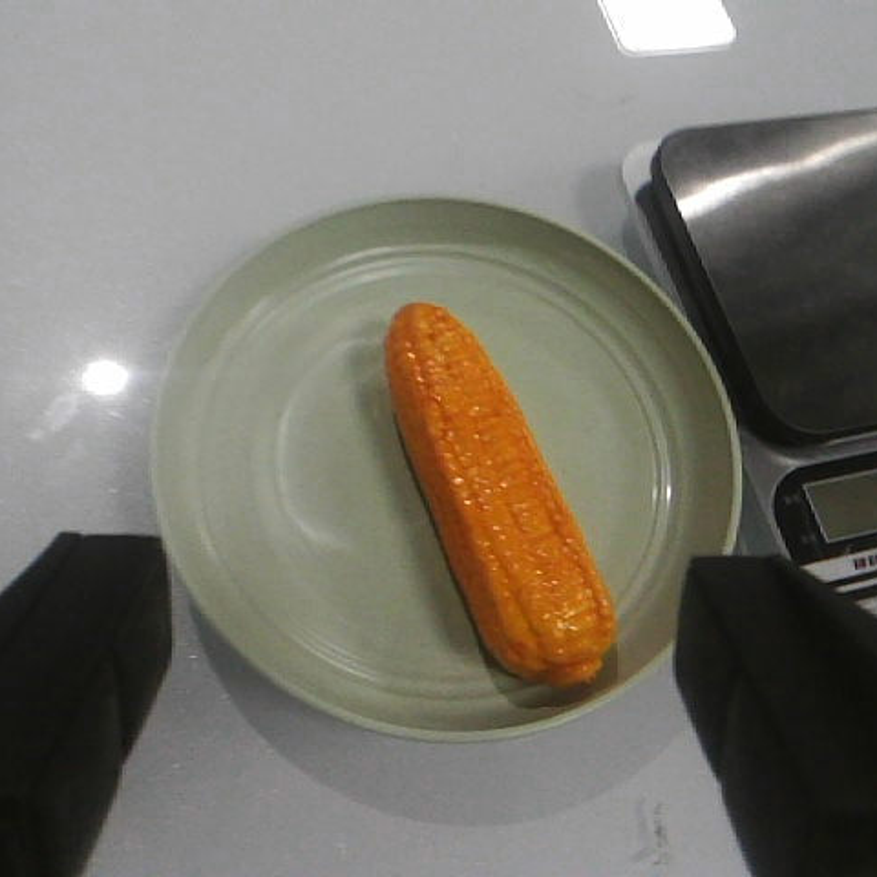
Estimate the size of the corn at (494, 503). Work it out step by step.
Physical size ≈ 13.3 cm
Opposite edges: (406, 308), (576, 684)
Size in pixels = √((576 − 406)² + (684 − 308)²) = 413 px
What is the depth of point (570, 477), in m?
0.32
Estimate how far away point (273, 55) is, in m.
0.41
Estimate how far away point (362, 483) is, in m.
0.31
